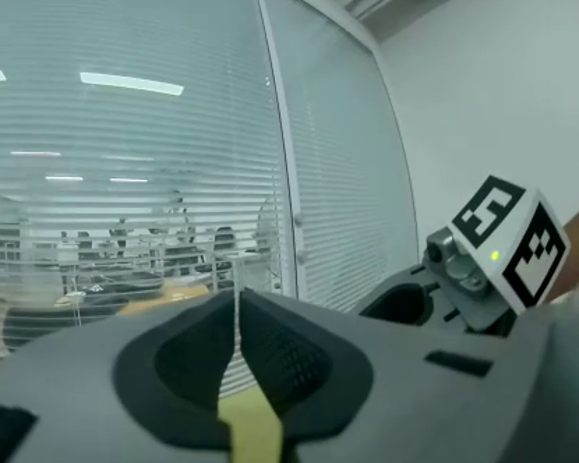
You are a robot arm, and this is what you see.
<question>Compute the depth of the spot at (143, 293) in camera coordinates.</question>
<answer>36.2 cm.</answer>
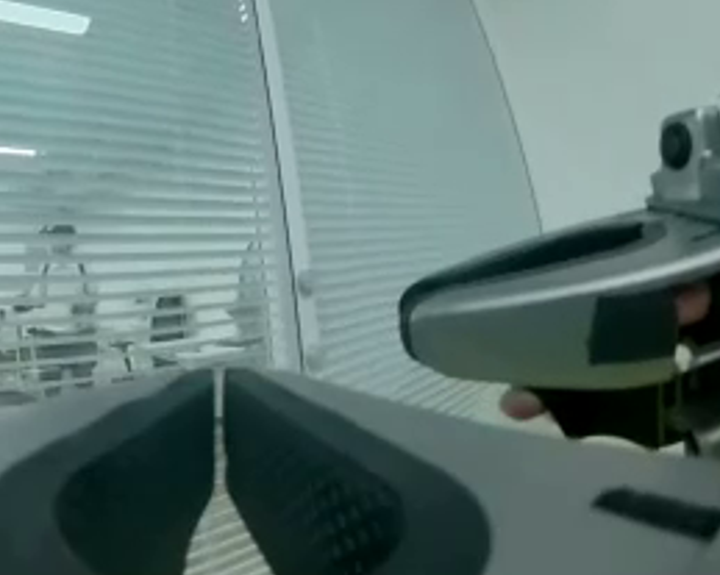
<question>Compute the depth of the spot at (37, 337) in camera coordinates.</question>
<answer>35.5 cm.</answer>
